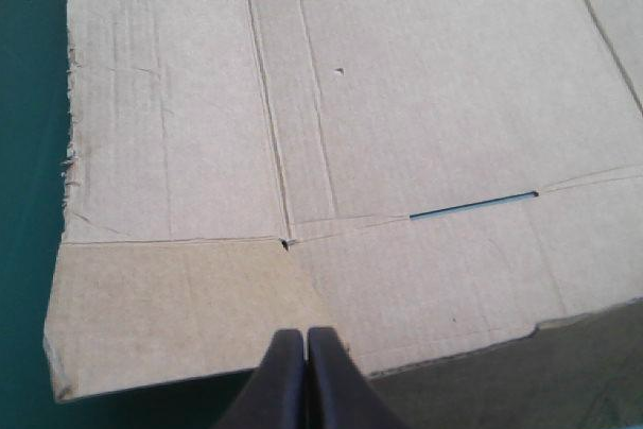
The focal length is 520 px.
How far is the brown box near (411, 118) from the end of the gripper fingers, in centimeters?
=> 18.1
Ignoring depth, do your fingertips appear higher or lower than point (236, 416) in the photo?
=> higher
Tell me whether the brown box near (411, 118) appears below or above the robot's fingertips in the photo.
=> above
